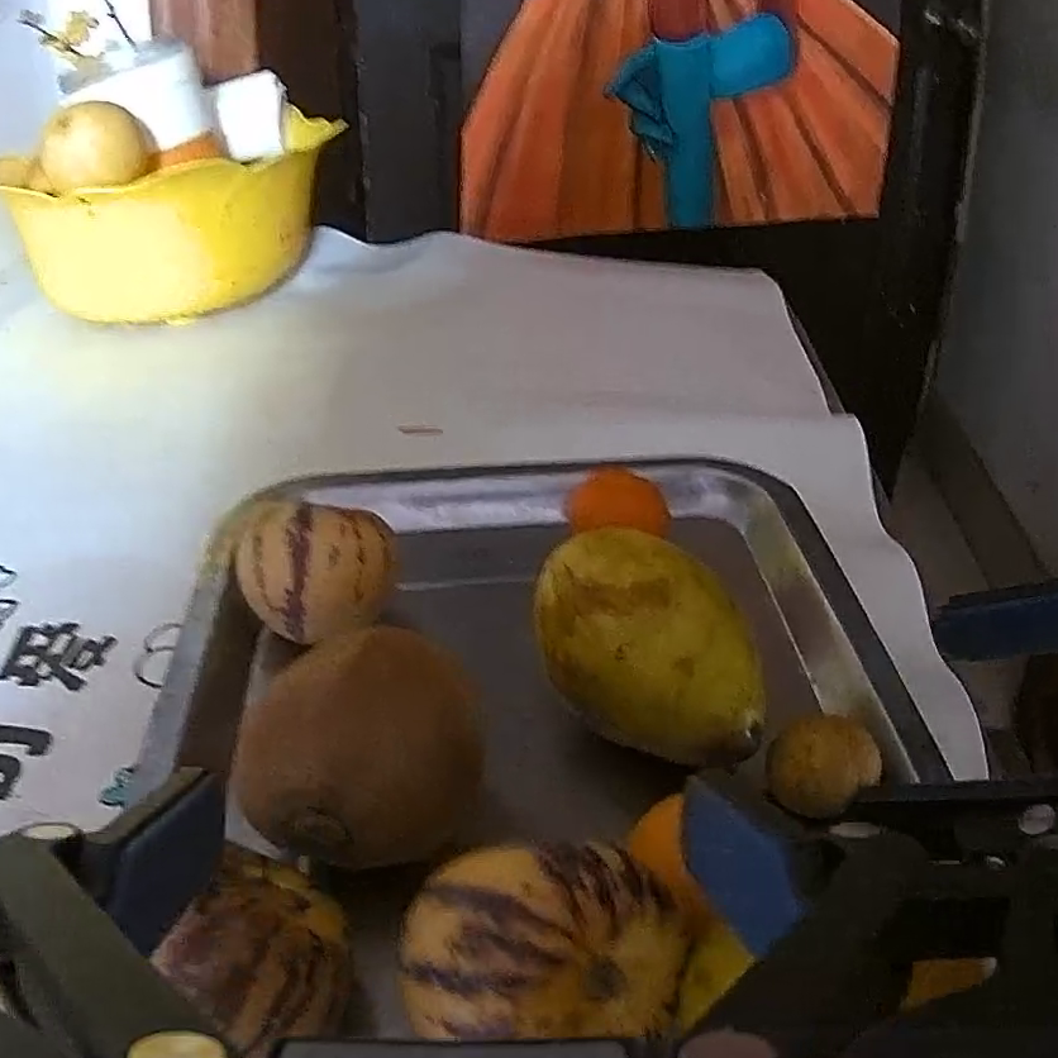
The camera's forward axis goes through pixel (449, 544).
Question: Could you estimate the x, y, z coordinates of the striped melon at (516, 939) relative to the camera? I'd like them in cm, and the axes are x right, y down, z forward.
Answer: (1.0, 6.1, 14.1)

